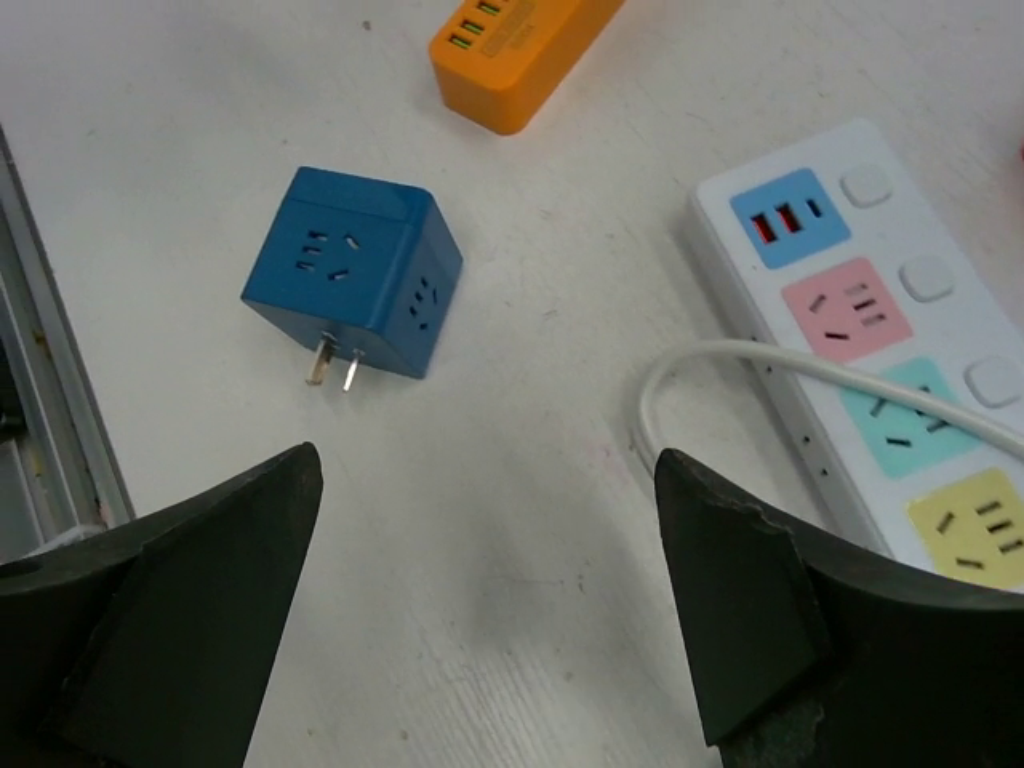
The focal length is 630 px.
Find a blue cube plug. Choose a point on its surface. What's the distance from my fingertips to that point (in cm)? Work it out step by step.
Where the fingertips would meet: at (486, 463), depth ≈ 14.9 cm
Blue cube plug: at (357, 268), depth ≈ 22.6 cm
Ahead = object depth − fingertip depth = 22.6 − 14.9 = 7.7 cm
Right of the fingertips ≈ -5.0 cm
Down from the fingertips ≈ -6.2 cm
Total distance = √(ahead² + right² + down²) = √(7.7² + (-5.0)² + (-6.2)²) = 11.1 cm
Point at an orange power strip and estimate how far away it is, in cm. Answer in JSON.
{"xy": [503, 55], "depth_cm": 27.8}
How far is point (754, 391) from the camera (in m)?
0.250
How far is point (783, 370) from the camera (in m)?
0.223
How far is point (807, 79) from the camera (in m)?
0.286
